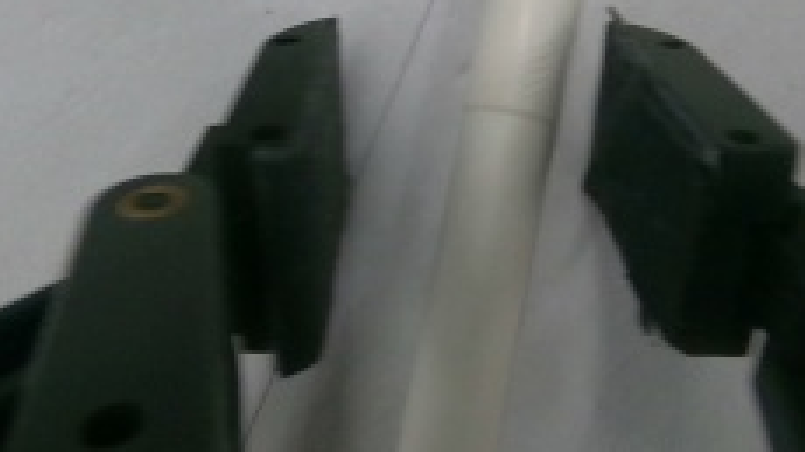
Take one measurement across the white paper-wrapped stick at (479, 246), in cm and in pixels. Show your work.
Real span ≈ 1.2 cm
Opposite edges: (442, 239), (531, 256)
Apparent span = √((531 − 442)² + (256 − 239)²) = 91 px
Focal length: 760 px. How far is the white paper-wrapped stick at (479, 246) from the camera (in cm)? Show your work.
Depth = focal length × real span / apparent span = 760 × 1.2 / 91 = 10.0 cm
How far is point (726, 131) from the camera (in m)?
0.075
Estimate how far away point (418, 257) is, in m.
0.107
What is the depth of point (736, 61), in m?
0.110
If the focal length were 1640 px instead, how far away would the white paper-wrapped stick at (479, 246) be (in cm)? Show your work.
Depth = focal length × real span / apparent span = 1640 × 1.2 / 91 = 21.6 cm
